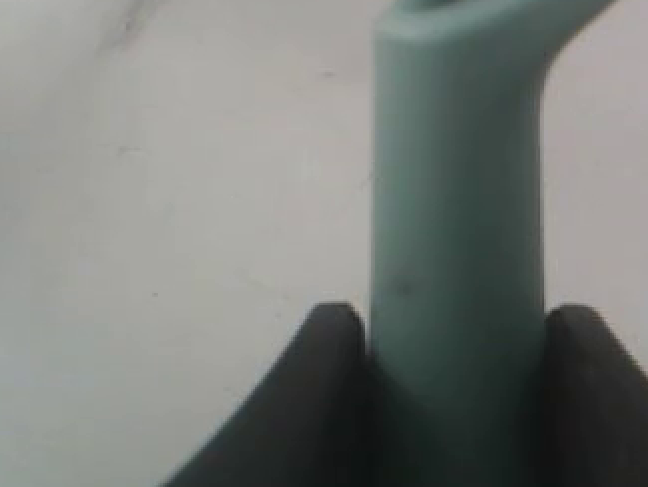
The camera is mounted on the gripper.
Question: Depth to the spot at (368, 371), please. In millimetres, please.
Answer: It's 112 millimetres away.

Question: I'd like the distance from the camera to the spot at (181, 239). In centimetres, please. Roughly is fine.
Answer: 26 centimetres from the camera.

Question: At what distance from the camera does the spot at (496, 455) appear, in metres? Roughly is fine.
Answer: I'd say 0.11 metres.

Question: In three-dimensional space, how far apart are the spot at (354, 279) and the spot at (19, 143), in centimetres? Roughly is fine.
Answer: Just about 9 centimetres.

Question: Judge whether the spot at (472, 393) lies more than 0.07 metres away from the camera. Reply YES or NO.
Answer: YES

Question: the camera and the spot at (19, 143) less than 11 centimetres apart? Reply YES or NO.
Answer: NO

